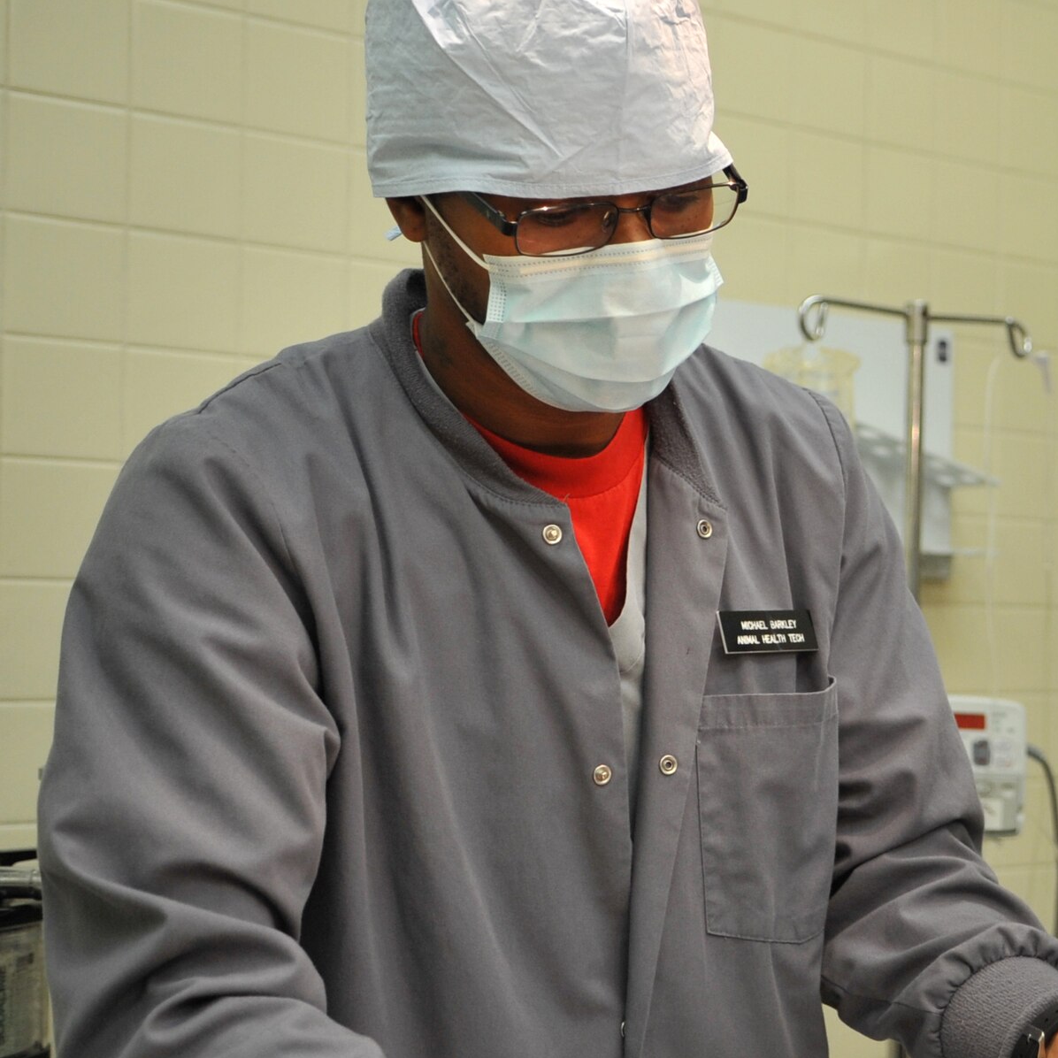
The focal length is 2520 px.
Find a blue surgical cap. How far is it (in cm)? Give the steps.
Pixel: (535, 52)
Edges: (365, 38), (709, 63)
Span in pixels = sqrt((709 - 365)**2 + (63 - 38)**2) = 345 px
Actual span ~ 20.0 cm
Distance from the camera = focal length * actual span / span in pixels = 2520 * 20.0 / 345 = 146.1 cm
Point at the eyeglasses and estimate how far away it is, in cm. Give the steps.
Pixel: (609, 213)
Edges: (496, 227), (744, 203)
Span in pixels = sqrt((744 - 496)**2 + (227 - 203)**2) = 249 px
Actual span ~ 14.7 cm
Distance from the camera = focal length * actual span / span in pixels = 2520 * 14.7 / 249 = 148.8 cm
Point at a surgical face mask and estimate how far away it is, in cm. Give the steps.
Pixel: (594, 319)
Edges: (466, 319), (714, 312)
Span in pixels = sqrt((714 - 466)**2 + (319 - 312)**2) = 248 px
Actual span ~ 14.6 cm
Distance from the camera = focal length * actual span / span in pixels = 2520 * 14.6 / 248 = 148.4 cm
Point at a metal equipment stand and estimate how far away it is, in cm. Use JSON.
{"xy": [917, 374], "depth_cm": 274.6}
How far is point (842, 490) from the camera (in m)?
1.635
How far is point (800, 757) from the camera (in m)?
1.542
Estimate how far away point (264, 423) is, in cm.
142.4
